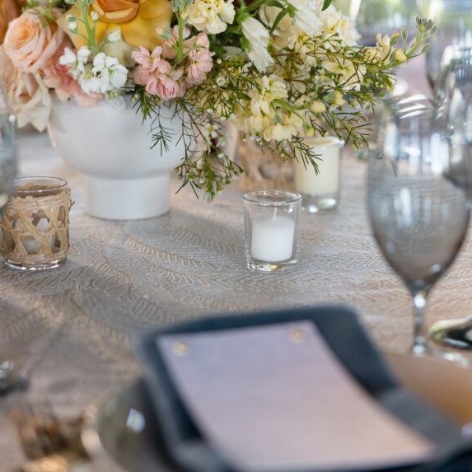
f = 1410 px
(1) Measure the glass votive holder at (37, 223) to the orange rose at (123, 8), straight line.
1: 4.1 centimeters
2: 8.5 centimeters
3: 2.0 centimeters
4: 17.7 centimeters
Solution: 4
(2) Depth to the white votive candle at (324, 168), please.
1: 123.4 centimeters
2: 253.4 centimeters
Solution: 1
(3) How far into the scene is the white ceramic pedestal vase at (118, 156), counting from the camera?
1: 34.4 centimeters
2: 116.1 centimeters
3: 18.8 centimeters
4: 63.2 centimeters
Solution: 2
